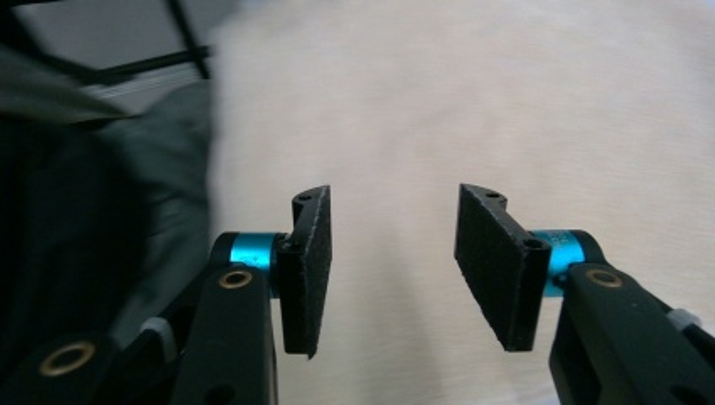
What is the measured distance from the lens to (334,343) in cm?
17.2

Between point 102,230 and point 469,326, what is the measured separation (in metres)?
0.26

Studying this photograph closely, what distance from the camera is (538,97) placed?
0.24 metres

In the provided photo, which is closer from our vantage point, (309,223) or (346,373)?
(309,223)

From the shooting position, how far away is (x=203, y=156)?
346 mm

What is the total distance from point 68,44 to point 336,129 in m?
1.66

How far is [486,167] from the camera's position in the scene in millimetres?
214

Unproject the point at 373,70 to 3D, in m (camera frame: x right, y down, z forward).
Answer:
(0.012, -0.099, 0.275)

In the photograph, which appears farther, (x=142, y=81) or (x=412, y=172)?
(x=142, y=81)

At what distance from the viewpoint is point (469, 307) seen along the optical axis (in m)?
0.17

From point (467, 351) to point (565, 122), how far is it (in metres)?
0.15

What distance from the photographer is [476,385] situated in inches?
6.12

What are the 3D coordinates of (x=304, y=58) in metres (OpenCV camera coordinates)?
(-0.042, -0.116, 0.294)

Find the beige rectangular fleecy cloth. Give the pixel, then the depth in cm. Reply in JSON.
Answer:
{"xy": [521, 108], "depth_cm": 23.5}

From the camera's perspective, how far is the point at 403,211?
0.21 meters

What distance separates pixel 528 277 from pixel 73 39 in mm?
1845

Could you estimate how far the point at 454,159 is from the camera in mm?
221

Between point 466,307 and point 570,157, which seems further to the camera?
point 570,157
